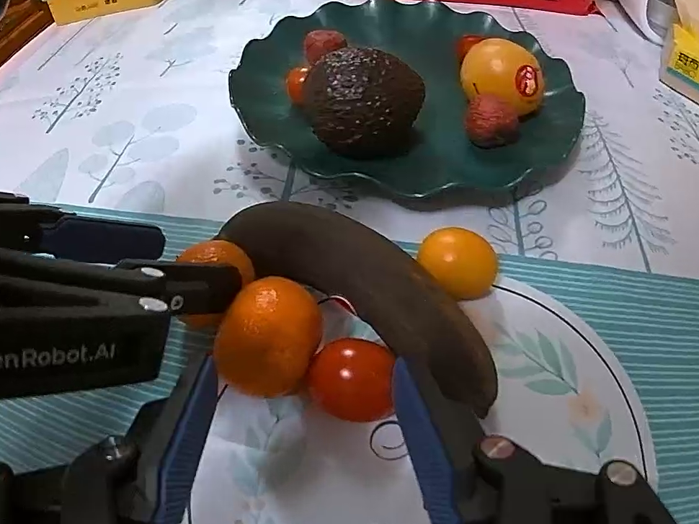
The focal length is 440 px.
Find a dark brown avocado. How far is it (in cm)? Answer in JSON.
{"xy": [364, 97], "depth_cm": 20.9}
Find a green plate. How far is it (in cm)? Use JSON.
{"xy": [440, 163], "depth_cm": 24.1}
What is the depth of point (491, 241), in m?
0.211
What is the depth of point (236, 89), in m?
0.274
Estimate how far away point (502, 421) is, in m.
0.156
